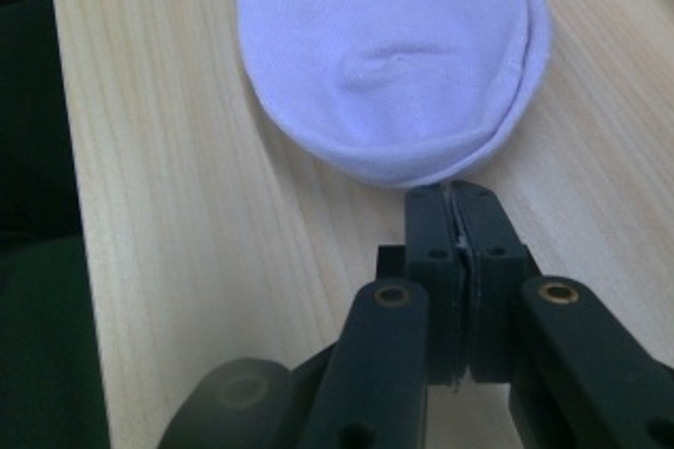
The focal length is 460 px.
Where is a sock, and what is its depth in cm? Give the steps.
Pixel: (394, 26)
Endpoints: (245, 62), (545, 62)
Size in pixels = 545 - 245 = 300 px
Real size ≈ 7.9 cm
Distance from the camera = focal length · real size / size in pixels = 460 · 7.9 / 300 = 12.1 cm
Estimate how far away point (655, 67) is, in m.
0.132
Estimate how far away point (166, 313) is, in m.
0.111
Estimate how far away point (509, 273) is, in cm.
6.9
